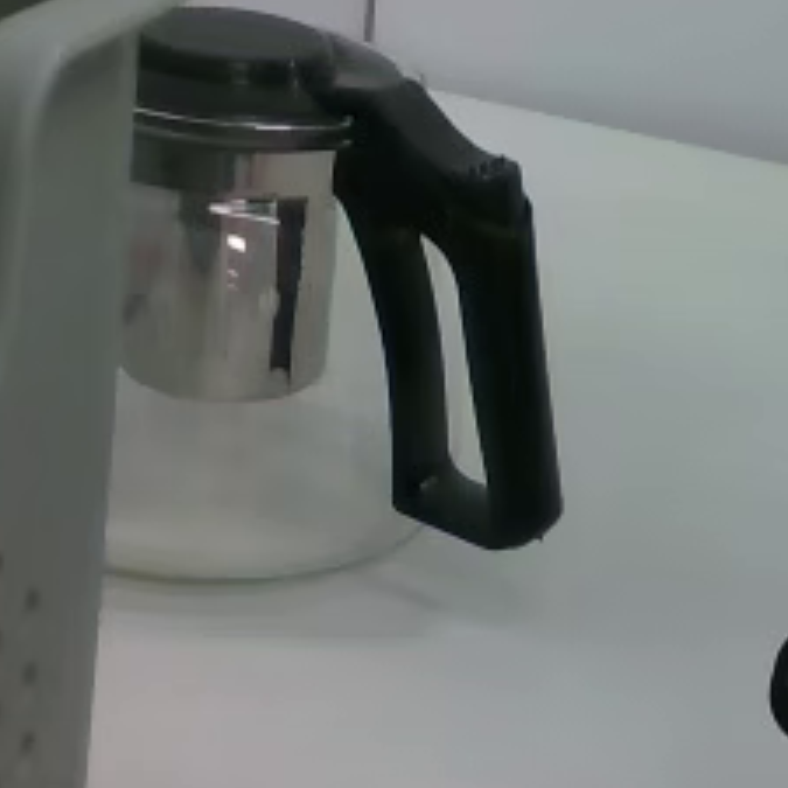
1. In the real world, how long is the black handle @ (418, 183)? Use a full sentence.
Physically, the black handle @ (418, 183) is about 111 millimeters in length.
